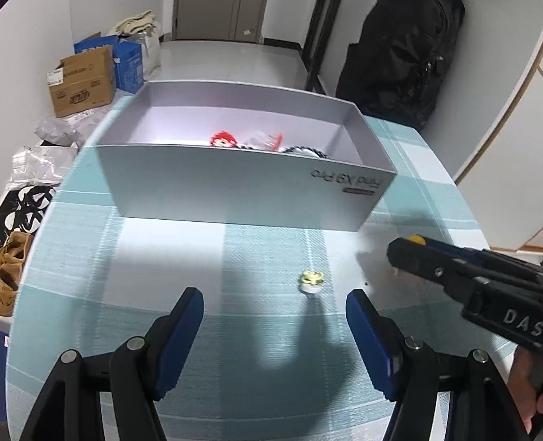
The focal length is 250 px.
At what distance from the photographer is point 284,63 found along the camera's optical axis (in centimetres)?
162.9

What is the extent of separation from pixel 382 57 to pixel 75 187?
53.1 cm

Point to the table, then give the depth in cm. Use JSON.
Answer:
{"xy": [176, 258], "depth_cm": 14.6}

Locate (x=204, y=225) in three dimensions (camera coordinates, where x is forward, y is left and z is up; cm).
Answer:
(16.4, 4.5, -0.3)

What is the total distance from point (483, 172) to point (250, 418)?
1.901 ft

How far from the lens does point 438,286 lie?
0.540 feet

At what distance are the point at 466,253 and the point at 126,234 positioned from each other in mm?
226

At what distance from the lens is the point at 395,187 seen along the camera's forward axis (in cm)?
23.1

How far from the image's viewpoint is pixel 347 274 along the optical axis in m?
0.16

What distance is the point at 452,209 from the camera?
9.04 inches

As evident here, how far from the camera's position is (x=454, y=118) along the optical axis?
1.236 ft

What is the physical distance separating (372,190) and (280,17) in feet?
7.89

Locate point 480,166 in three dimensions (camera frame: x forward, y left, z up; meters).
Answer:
(0.368, -0.424, 0.116)

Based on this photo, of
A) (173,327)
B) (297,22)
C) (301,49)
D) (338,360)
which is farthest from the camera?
(301,49)

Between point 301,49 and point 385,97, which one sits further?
point 301,49

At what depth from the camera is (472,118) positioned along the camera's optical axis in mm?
329

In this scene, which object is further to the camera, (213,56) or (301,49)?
(301,49)

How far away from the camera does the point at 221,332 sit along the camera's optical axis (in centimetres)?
12.4
